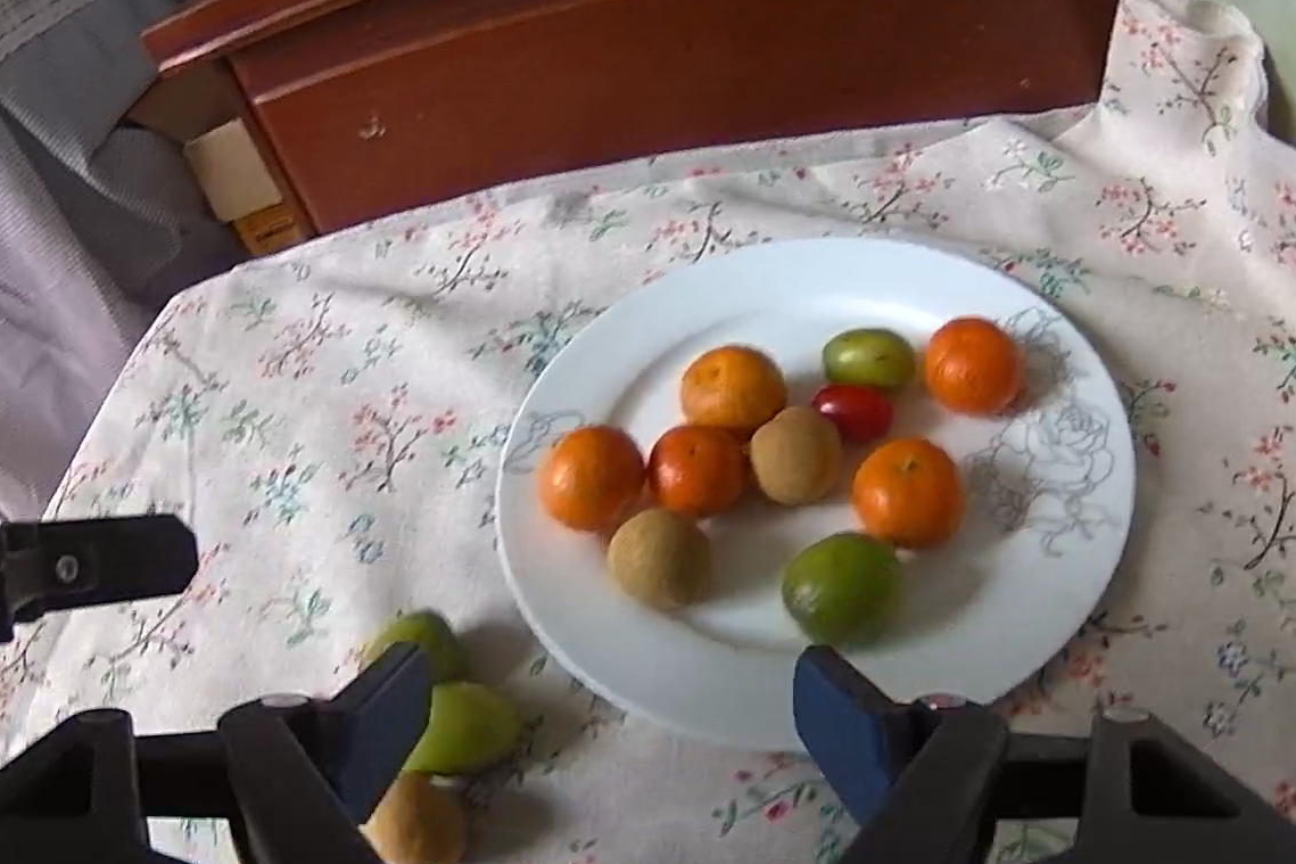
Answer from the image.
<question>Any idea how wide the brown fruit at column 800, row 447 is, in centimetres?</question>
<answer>2.7 cm</answer>
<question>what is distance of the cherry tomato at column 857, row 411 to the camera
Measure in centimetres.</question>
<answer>25.5 cm</answer>
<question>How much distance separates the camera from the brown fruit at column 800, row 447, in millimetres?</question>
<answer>245 mm</answer>
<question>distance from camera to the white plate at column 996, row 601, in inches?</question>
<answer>8.3 in</answer>
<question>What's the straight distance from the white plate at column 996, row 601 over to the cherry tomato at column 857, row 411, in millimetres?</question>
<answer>75 mm</answer>
